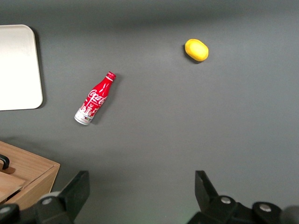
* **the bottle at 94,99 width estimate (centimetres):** 5
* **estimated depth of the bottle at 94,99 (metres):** 0.57
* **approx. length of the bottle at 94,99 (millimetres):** 190
